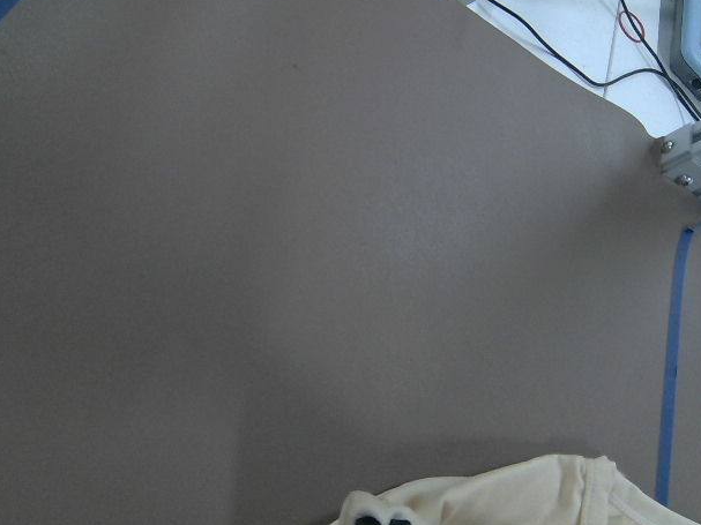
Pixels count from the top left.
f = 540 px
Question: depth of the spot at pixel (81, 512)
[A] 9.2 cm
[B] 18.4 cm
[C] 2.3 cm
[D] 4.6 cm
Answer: B

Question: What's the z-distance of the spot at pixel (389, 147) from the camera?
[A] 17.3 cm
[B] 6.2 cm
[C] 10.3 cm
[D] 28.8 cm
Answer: D

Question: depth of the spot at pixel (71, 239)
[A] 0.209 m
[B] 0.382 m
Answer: A

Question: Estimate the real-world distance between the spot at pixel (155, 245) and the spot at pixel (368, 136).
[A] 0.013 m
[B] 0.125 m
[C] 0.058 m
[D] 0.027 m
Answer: B

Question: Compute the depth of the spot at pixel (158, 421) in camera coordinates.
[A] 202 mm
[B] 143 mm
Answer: A

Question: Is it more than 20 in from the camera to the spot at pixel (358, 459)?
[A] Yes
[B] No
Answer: B

